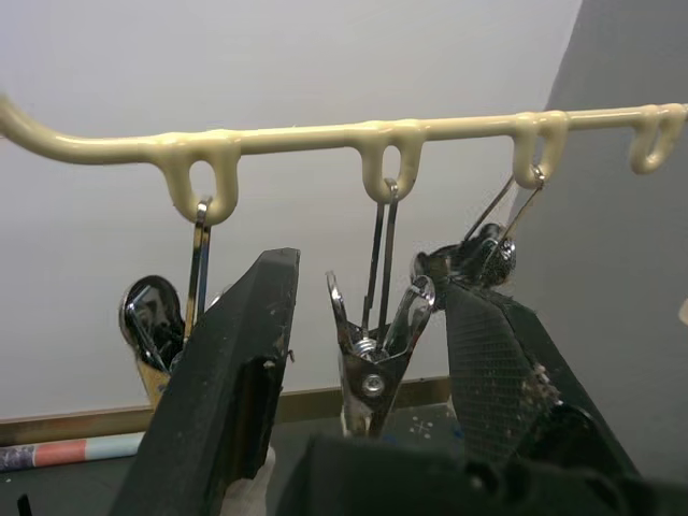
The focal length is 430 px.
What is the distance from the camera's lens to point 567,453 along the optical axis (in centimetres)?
6.5

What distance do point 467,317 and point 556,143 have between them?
9.2 centimetres

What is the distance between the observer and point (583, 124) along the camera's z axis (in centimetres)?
13.7

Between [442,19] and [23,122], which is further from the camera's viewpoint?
[442,19]

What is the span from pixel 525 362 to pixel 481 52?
2.094 feet

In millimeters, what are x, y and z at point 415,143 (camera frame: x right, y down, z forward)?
(25, -40, 145)

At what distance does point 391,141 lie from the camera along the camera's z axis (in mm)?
140

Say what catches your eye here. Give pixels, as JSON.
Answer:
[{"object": "metal clip", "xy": [371, 367]}]

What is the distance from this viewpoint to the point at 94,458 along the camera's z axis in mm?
749

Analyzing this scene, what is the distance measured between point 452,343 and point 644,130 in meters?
0.096

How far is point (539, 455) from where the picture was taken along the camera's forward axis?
0.215 ft

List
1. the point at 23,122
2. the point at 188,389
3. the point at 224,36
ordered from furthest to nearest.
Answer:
the point at 224,36 > the point at 23,122 > the point at 188,389

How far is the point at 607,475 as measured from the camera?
0.200 ft

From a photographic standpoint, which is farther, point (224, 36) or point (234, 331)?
point (224, 36)

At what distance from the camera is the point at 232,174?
129 millimetres

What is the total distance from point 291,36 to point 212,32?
9.5cm

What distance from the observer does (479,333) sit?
0.087m

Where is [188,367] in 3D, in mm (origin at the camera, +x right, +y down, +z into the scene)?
(-24, 17, 66)
